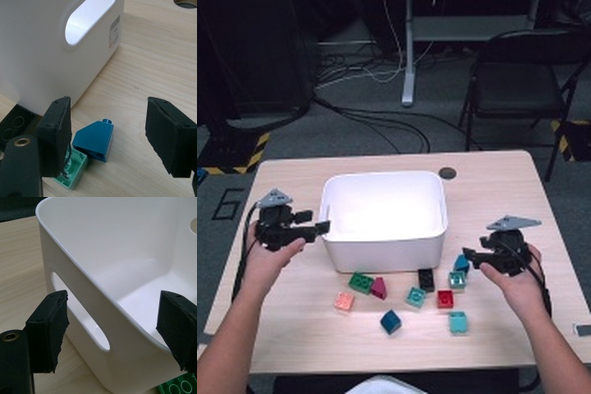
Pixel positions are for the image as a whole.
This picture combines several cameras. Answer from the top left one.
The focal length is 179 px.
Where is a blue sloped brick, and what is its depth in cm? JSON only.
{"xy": [94, 139], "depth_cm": 16.2}
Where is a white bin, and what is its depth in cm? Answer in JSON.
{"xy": [14, 45], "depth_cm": 10.7}
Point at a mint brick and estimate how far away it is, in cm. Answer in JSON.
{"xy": [73, 167], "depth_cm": 16.4}
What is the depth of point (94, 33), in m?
0.168
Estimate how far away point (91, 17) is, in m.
0.268
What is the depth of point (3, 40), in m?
0.102
